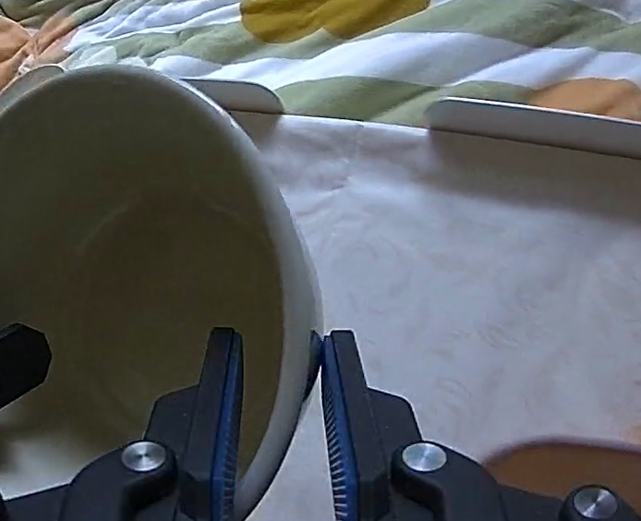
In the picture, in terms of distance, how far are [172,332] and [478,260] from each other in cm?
17.0

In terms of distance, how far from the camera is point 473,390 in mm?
251

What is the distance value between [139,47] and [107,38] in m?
0.09

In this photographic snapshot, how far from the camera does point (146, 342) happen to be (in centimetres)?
15.6

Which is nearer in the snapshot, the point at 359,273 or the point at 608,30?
the point at 359,273

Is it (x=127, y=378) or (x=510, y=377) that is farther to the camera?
(x=510, y=377)

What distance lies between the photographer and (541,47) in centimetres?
51.0

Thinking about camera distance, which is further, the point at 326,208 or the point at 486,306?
the point at 326,208

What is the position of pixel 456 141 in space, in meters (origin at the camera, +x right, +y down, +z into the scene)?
(0.074, -0.063, 0.296)

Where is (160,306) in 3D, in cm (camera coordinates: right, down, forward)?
(-4.5, 1.3, 15.5)

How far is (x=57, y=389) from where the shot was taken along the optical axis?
15.3 centimetres

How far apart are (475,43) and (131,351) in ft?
1.60

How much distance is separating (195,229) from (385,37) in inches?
18.65

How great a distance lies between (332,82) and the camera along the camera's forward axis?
53.9cm

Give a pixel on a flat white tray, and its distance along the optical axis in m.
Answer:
[627, 133], 0.249 m

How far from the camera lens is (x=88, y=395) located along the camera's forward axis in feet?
0.51

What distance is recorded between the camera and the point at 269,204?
104 mm

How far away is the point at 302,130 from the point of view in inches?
13.04
